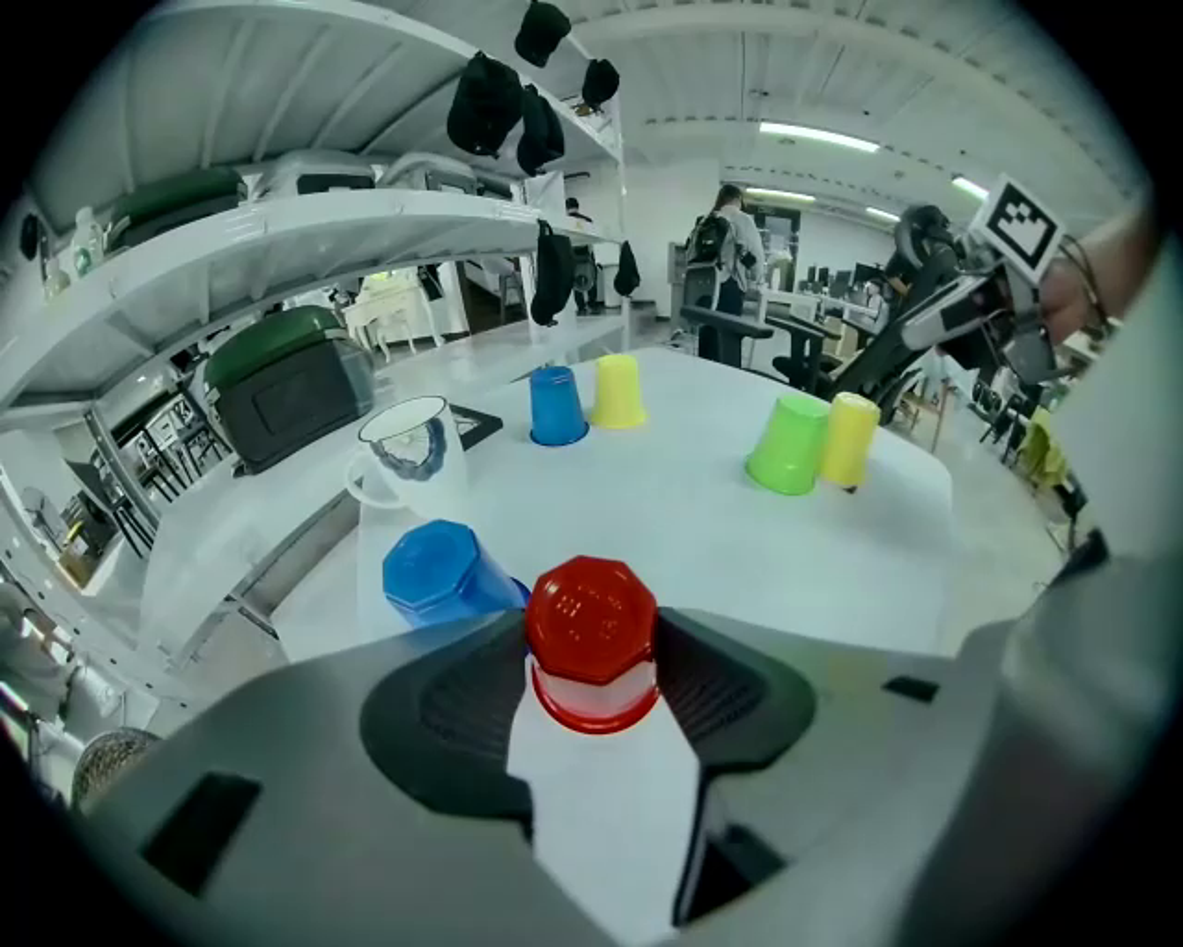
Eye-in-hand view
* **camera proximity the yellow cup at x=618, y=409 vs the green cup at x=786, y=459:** green cup
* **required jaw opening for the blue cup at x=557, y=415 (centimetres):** 5
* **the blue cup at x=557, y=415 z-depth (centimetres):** 30
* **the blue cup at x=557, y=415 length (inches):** 3
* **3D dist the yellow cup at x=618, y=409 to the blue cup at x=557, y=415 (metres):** 0.08
